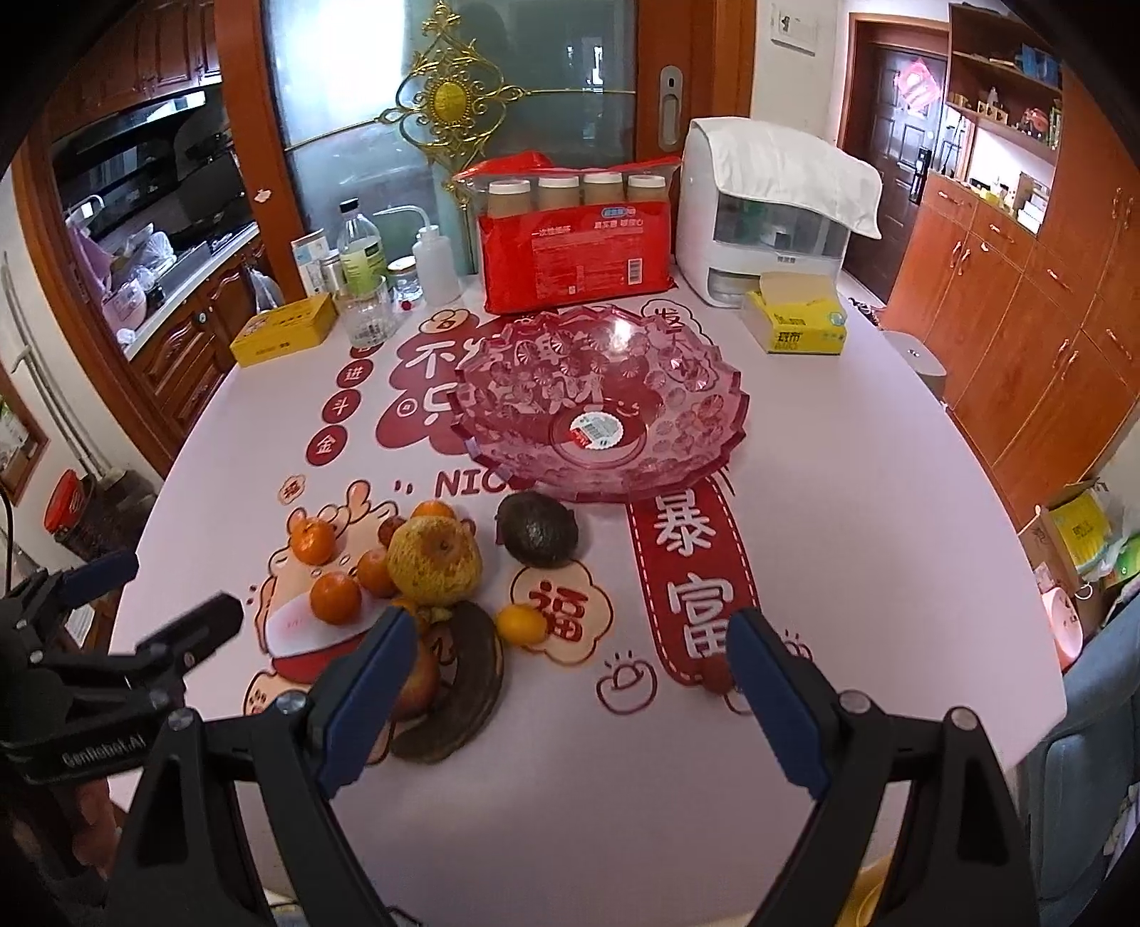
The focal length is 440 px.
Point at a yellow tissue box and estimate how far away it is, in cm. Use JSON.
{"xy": [298, 326], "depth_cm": 55.7}
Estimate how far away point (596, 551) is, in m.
0.364
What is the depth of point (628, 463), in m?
0.417
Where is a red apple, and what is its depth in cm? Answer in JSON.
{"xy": [421, 687], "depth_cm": 25.3}
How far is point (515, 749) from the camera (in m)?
0.266
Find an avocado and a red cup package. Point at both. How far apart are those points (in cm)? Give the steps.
Avocado: pixel (536, 526), depth ≈ 32.5 cm
Red cup package: pixel (563, 236), depth ≈ 51.6 cm
Difference in the image plane ≈ 37.0 cm
Depth difference = 51.6 − 32.5 = 19.1 cm
Straight-line distance = √(difference in the image plane² + depth difference²) = √(37.0² + 19.1²) = 41.6 cm
